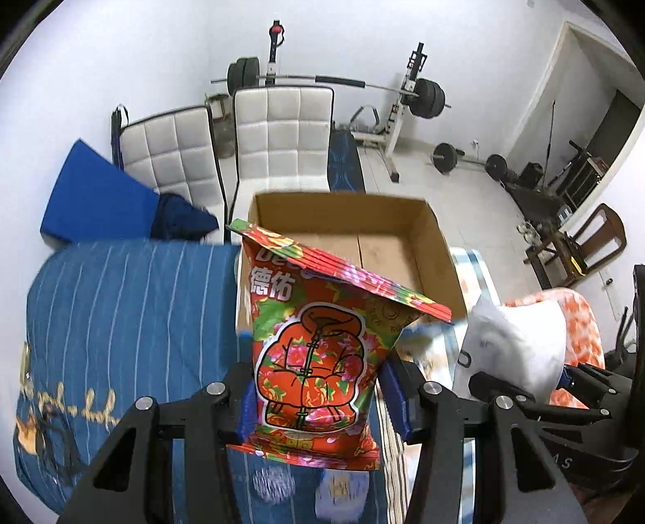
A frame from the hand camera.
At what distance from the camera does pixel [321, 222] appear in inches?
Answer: Approximately 20.5 inches
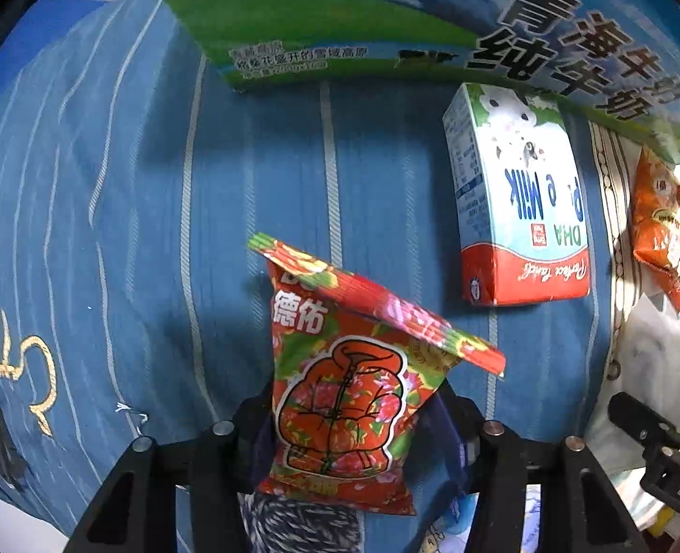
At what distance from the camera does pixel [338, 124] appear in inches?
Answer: Approximately 4.7 inches
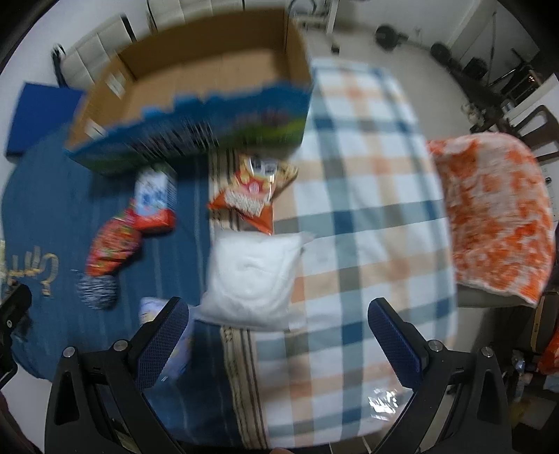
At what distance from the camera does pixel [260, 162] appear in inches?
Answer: Approximately 10.9 inches
